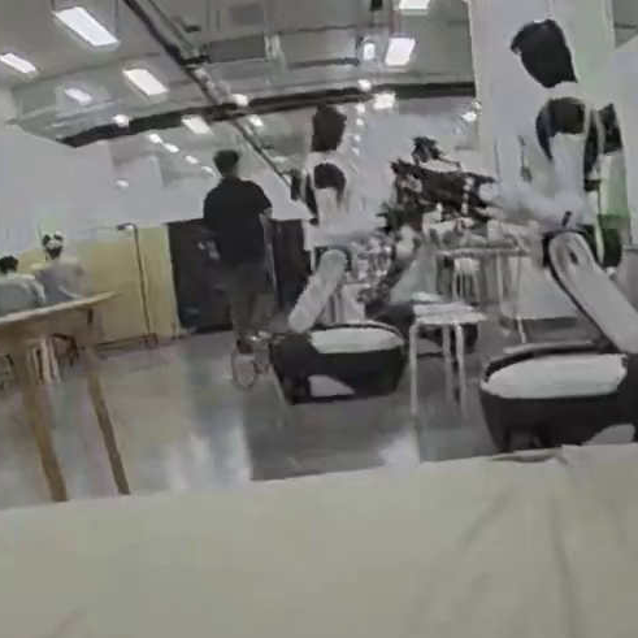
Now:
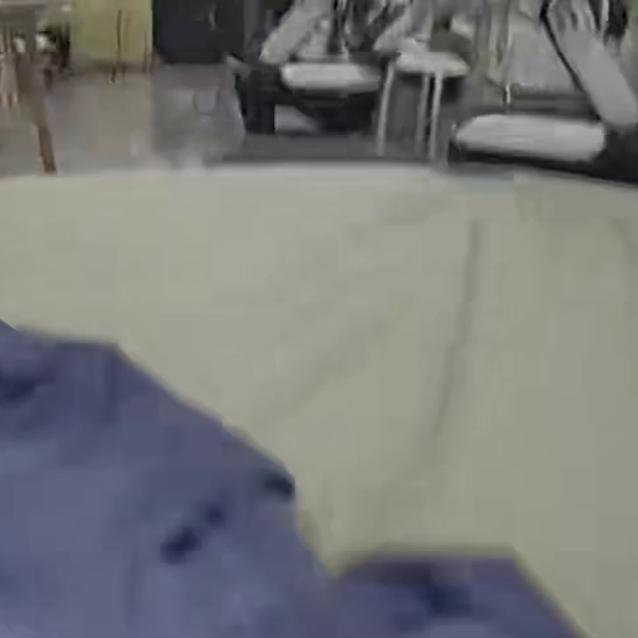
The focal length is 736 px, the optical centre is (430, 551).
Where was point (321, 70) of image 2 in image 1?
[347, 335]
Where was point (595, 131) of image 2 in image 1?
[613, 362]
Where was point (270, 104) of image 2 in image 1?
[306, 373]
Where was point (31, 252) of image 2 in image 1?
[162, 588]
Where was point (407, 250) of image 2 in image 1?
[501, 561]
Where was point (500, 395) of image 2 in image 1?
out of view
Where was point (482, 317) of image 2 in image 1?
[586, 627]
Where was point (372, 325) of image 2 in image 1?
out of view
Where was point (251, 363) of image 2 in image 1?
out of view
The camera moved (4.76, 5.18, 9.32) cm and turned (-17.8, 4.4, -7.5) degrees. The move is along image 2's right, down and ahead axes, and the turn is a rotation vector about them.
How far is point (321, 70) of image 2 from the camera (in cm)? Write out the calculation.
In image 1: (347, 335)
Lens distortion: too large to triangulate
Depth ≈ 301.4 cm
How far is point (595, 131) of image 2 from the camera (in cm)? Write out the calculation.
In image 1: (613, 362)
Lens distortion: too large to triangulate
Depth ≈ 203.9 cm
